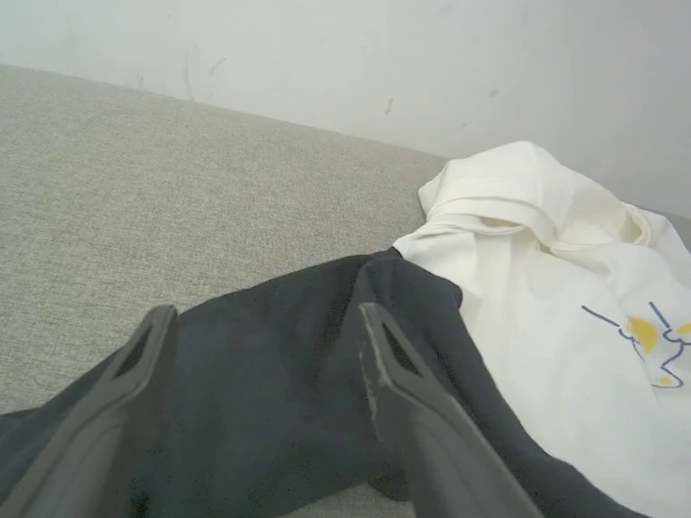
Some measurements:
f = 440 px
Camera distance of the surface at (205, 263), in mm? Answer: About 217 millimetres
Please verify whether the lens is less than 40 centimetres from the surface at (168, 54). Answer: Nope
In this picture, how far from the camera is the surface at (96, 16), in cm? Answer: About 48.7 centimetres
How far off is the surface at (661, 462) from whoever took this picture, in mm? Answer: About 205 millimetres
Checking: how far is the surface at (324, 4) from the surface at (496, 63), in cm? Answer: About 22.8 centimetres
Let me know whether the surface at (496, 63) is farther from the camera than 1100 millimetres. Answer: Nope
